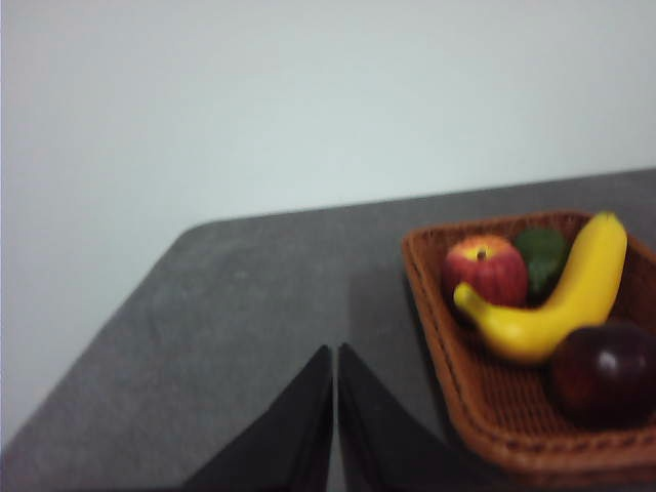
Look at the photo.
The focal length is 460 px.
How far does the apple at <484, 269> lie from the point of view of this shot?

361 mm

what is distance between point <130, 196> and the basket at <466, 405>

639 mm

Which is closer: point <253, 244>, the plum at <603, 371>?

the plum at <603, 371>

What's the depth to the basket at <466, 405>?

253 mm

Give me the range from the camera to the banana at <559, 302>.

342 mm

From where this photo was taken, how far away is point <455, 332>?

370 mm

